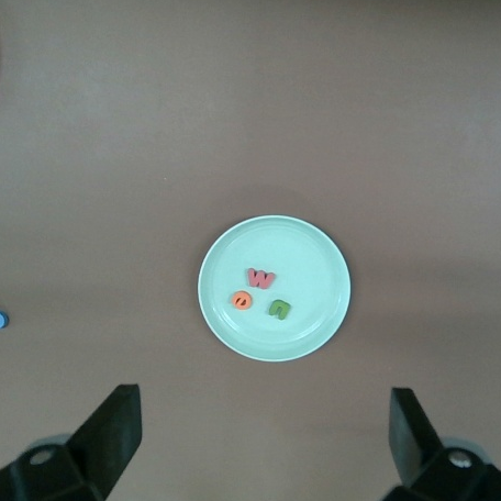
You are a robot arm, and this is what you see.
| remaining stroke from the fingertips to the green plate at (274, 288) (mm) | 410 |
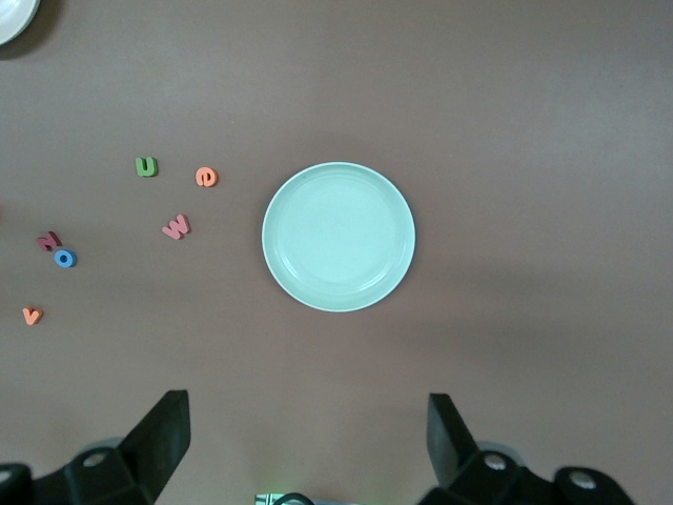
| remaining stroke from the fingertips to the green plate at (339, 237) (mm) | 393 |
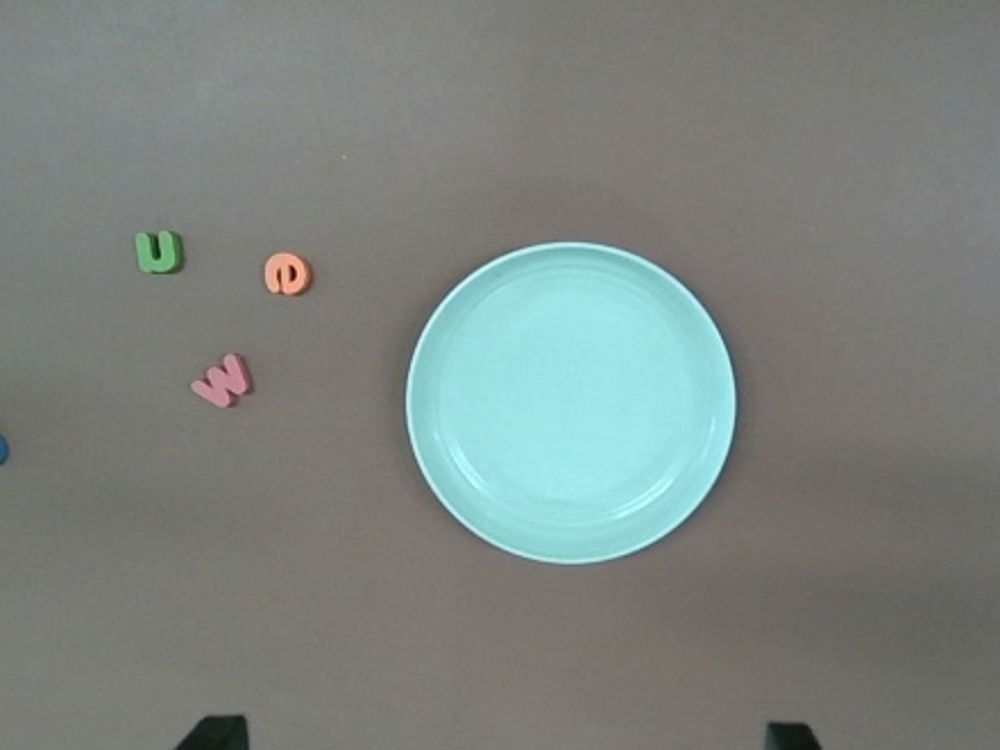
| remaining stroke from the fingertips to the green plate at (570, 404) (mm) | 394 |
